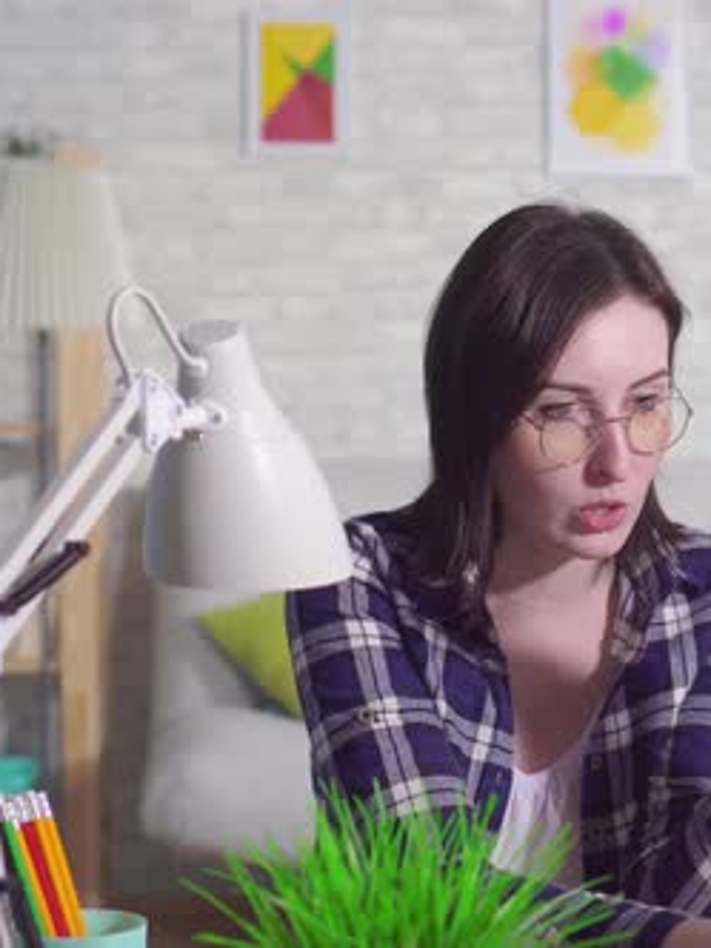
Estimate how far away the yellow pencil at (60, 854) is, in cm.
114.1
